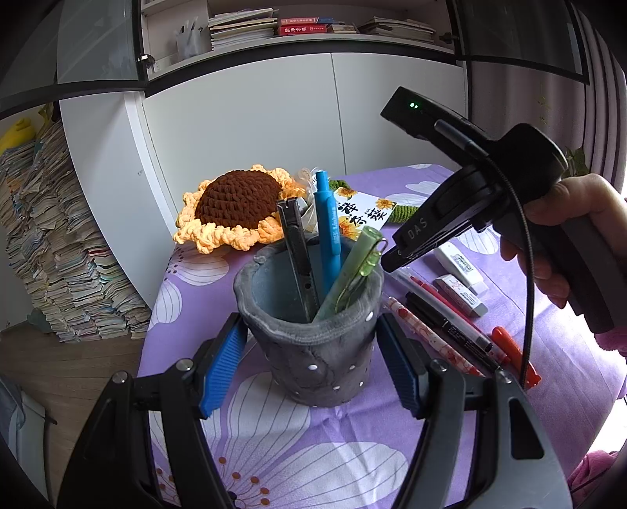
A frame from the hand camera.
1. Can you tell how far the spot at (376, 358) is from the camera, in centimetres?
~17.1 cm
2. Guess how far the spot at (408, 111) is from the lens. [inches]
~5.1 in
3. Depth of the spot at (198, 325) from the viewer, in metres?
~0.219 m
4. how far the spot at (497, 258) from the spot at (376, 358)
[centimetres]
~20.4 cm
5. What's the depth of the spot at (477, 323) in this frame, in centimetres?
~17.4 cm
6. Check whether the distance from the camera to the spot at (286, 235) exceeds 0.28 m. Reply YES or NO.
NO
